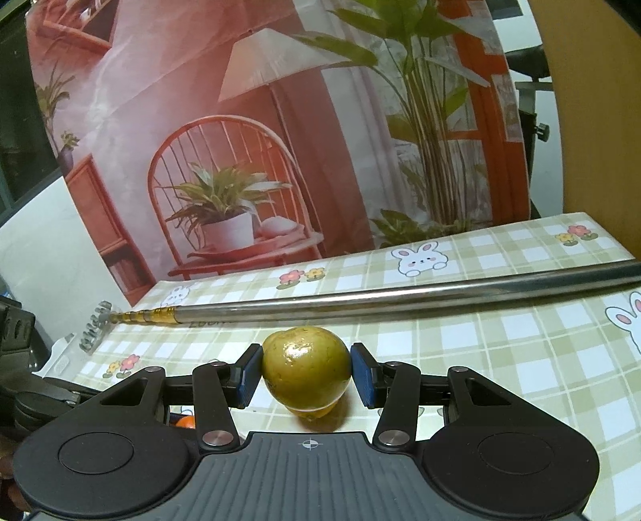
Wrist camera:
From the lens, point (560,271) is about 0.24 m away.
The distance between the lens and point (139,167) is 0.68 m.
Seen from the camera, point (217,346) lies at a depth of 0.40 m.
